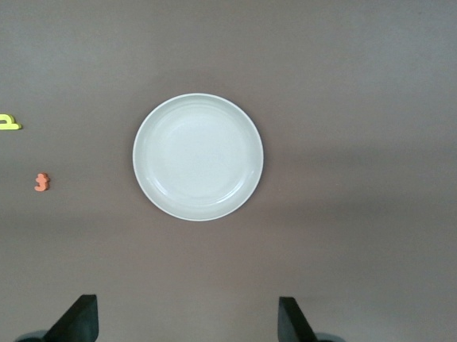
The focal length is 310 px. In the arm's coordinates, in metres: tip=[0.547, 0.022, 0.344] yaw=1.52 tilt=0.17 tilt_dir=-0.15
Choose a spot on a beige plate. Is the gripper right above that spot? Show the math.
Beige plate: at (198, 156)
Spot straight below the gripper: (205, 169)
Error right in the picture: about -0.011 m
Error up in the picture: about 0.020 m
Picture right, in the arm's axes = (cos(yaw), sin(yaw)) = (cos(1.52), sin(1.52)) = (0.051, 0.999)
Picture up, in the arm's axes = (-sin(yaw), cos(yaw)) = (-0.999, 0.051)
Move = error right * picture right + error up * picture up = -0.011 * (0.051, 0.999) + 0.020 * (-0.999, 0.051) = (-0.021, -0.010) m
Goal = tip + move = (0.547, 0.022) + (-0.021, -0.010) = (0.526, 0.012) m
Distance to move = sqrt((-0.021)^2 + (-0.010)^2) = 0.023 m
Lined up (within 0.02 m)? 0.023 >= 0.02, so no
